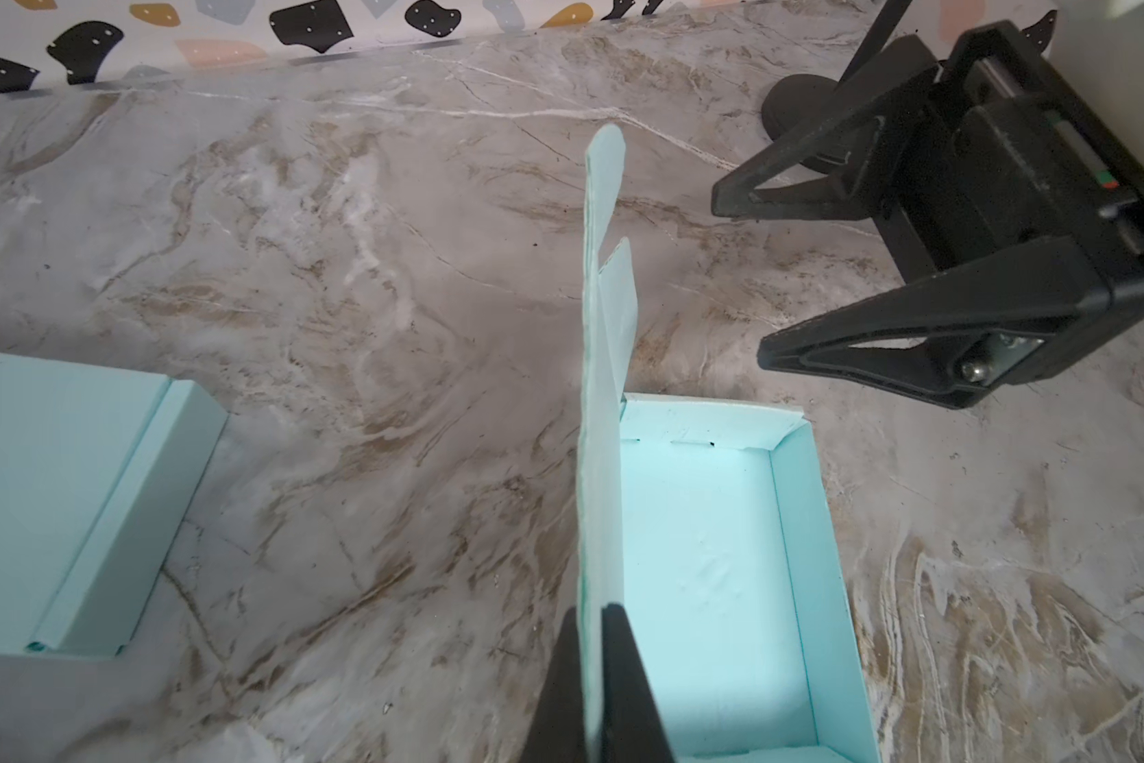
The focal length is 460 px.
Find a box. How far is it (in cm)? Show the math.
Position in the image: (78, 447)
Endpoints: (70, 655), (86, 365)
Size in pixels = √((86 − 70)² + (655 − 365)²) = 290 px
Real size ≈ 10.8 cm
Distance = focal length × real size ÷ size in pixels = 460 × 10.8 ÷ 290 = 17.1 cm
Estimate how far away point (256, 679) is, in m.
0.20
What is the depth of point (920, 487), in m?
0.29
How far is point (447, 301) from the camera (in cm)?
29.2
